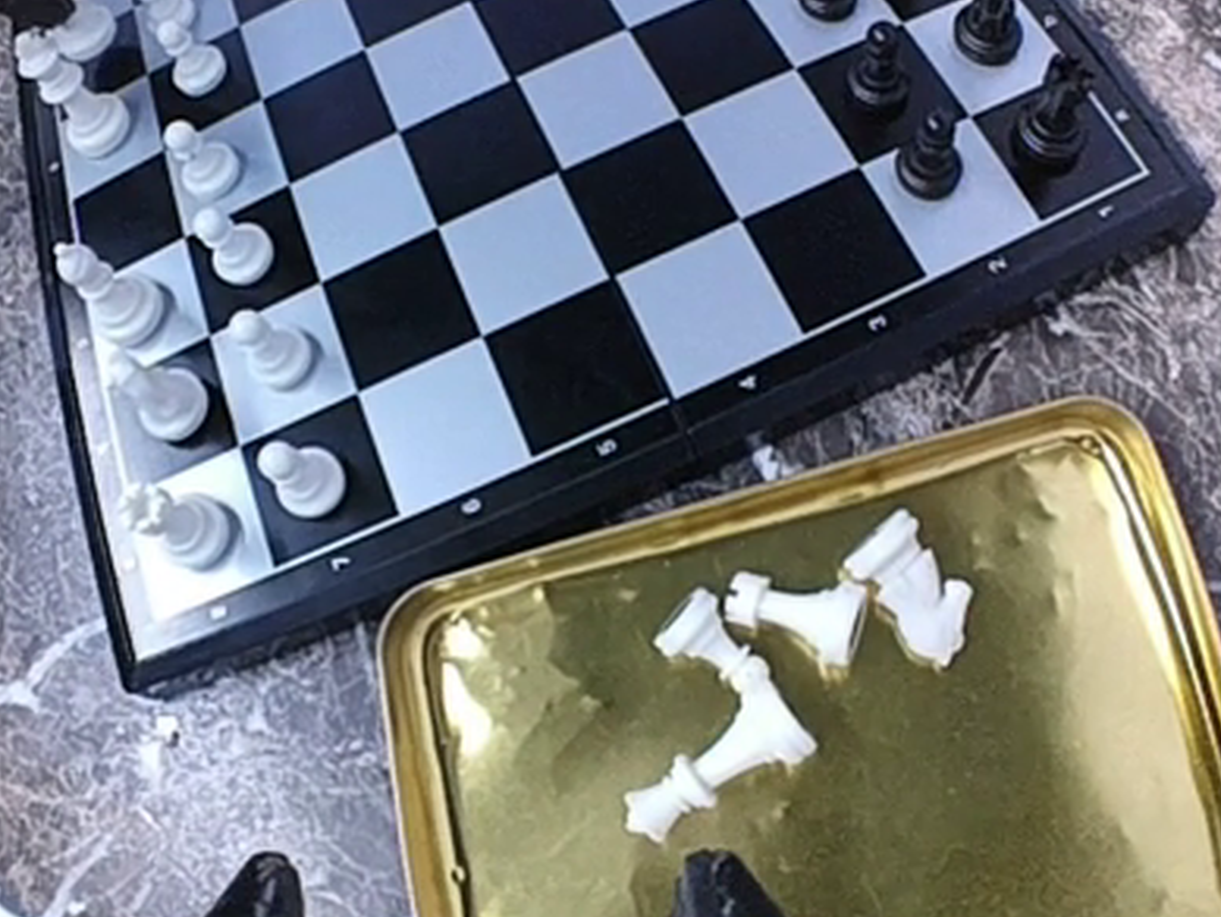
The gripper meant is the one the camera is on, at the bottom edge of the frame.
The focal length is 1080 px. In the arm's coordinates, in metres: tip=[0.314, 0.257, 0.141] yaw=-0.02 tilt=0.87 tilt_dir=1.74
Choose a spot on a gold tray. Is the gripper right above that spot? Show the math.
Gold tray: pixel (1027, 858)
Spot straight below the gripper: (626, 843)
Gap right in the picture ≈ 0.085 m
Gap up in the picture ≈ -0.010 m
Picture right, in the arm's axes = (cos(yaw), sin(yaw)) = (cos(-0.02), sin(-0.02)) = (1.000, -0.020)
Picture up, in the arm's axes = (-sin(yaw), cos(yaw)) = (0.020, 1.000)
Move = gap right × picture right + gap up × picture up = 0.085 × (1.000, -0.020) + (-0.010) × (0.020, 1.000) = (0.085, -0.012) m
Target = tip + move = (0.314, 0.257) + (0.085, -0.012) = (0.399, 0.245) m
Distance to move = √(0.085² + (-0.012)²) = 0.086 m
Lined up (within 0.02 m)? 0.086 ≥ 0.02, so no
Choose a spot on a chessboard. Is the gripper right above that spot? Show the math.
Chessboard: pixel (651, 117)
Spot straight below the gripper: (626, 843)
Gap right in the picture ≈ 0.016 m
Gap up in the picture ≈ 0.165 m
Picture right, in the arm's axes = (cos(yaw), sin(yaw)) = (cos(-0.02), sin(-0.02)) = (1.000, -0.020)
Picture up, in the arm's axes = (-sin(yaw), cos(yaw)) = (0.020, 1.000)
Move = gap right × picture right + gap up × picture up = 0.016 × (1.000, -0.020) + 0.165 × (0.020, 1.000) = (0.019, 0.165) m
Target = tip + move = (0.314, 0.257) + (0.019, 0.165) = (0.333, 0.422) m
Distance to move = √(0.019² + 0.165²) = 0.166 m
Lined up (within 0.02 m)? 0.166 ≥ 0.02, so no
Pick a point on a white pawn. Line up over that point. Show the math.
White pawn: pixel (309, 482)
Spot straight below the gripper: (626, 843)
Gap right in the picture ≈ -0.064 m
Gap up in the picture ≈ 0.078 m
Picture right, in the arm's axes = (cos(yaw), sin(yaw)) = (cos(-0.02), sin(-0.02)) = (1.000, -0.020)
Picture up, in the arm's axes = (-sin(yaw), cos(yaw)) = (0.020, 1.000)
Move = gap right × picture right + gap up × picture up = -0.064 × (1.000, -0.020) + 0.078 × (0.020, 1.000) = (-0.062, 0.079) m
Target = tip + move = (0.314, 0.257) + (-0.062, 0.079) = (0.252, 0.336) m
Distance to move = √((-0.062)² + 0.079²) = 0.100 m
Lined up before moving (within 0.02 m)? 0.100 ≥ 0.02, so no
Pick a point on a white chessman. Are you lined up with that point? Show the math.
White chessman: pixel (127, 306)
Spot straight below the gripper: (626, 843)
Gap right in the picture ≈ -0.118 m
Gap up in the picture ≈ 0.127 m
Picture right, in the arm's axes = (cos(yaw), sin(yaw)) = (cos(-0.02), sin(-0.02)) = (1.000, -0.020)
Picture up, in the arm's axes = (-sin(yaw), cos(yaw)) = (0.020, 1.000)
Move = gap right × picture right + gap up × picture up = -0.118 × (1.000, -0.020) + 0.127 × (0.020, 1.000) = (-0.115, 0.129) m
Target = tip + move = (0.314, 0.257) + (-0.115, 0.129) = (0.199, 0.386) m
Distance to move = √((-0.115)² + 0.129²) = 0.173 m
Lined up (within 0.02 m)? 0.173 ≥ 0.02, so no
